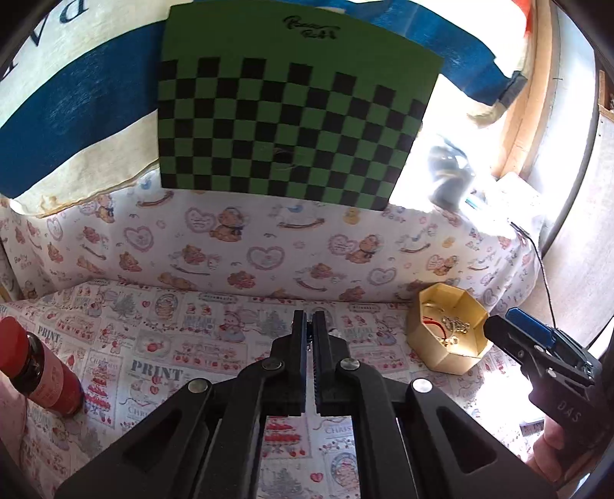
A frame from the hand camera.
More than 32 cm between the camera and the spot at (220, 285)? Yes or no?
no

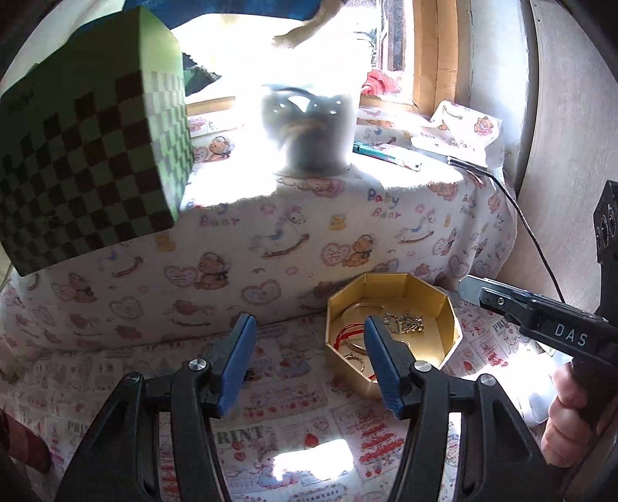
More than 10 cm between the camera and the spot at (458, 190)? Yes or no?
yes

